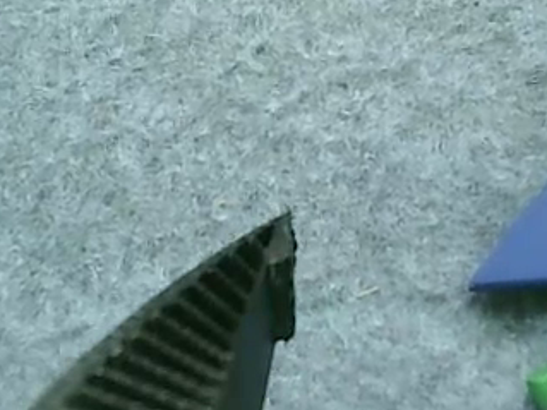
<question>please estimate depth for the spot at pixel (474, 405)
I need it in centimeters. Round it.</question>
<answer>14</answer>
<question>What distance separates the spot at pixel (304, 213) from the camera, in centimeters? Round it.</question>
<answer>16</answer>
<question>Distance of the spot at pixel (395, 67) from the lens, in centimeters? Round it.</question>
<answer>16</answer>
<question>Is it more than 6 centimeters from the camera to the spot at pixel (429, 343)? Answer yes or no.</question>
<answer>Yes.</answer>
